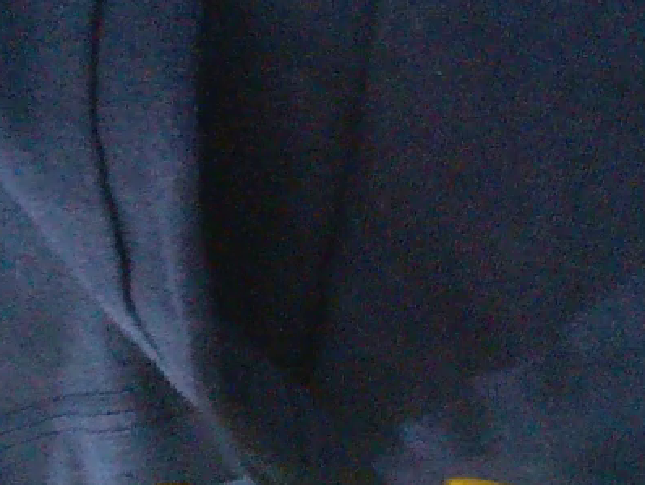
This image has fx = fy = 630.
Which one is closer to the lens, the point at (626, 8) or the point at (381, 446), in this image? point at (626, 8)
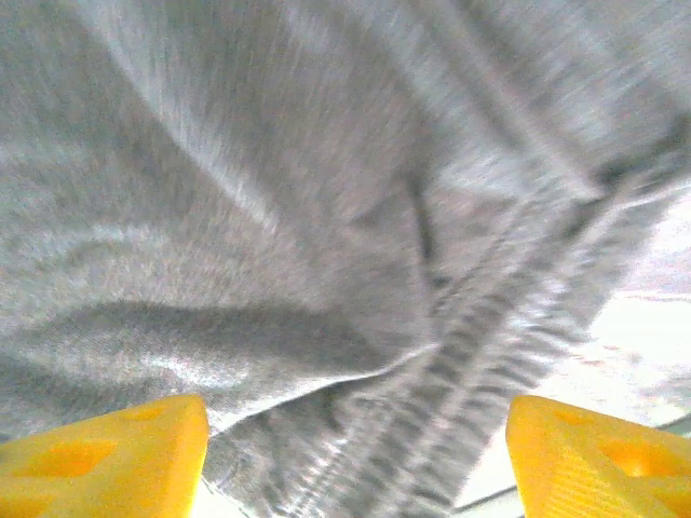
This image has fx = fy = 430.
Which one is closer to the lens, the point at (324, 23) or the ribbed hem at (507, 313), in this image? point at (324, 23)
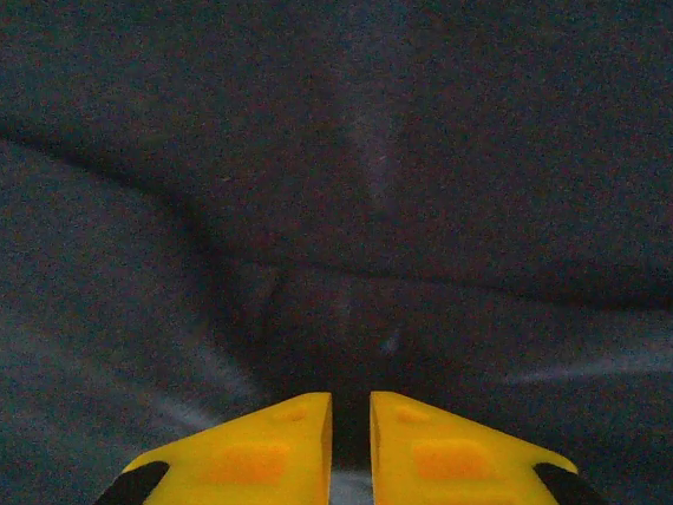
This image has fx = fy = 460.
Which one is closer to the lens, the point at (573, 152) or the point at (255, 404), in this image? point at (573, 152)
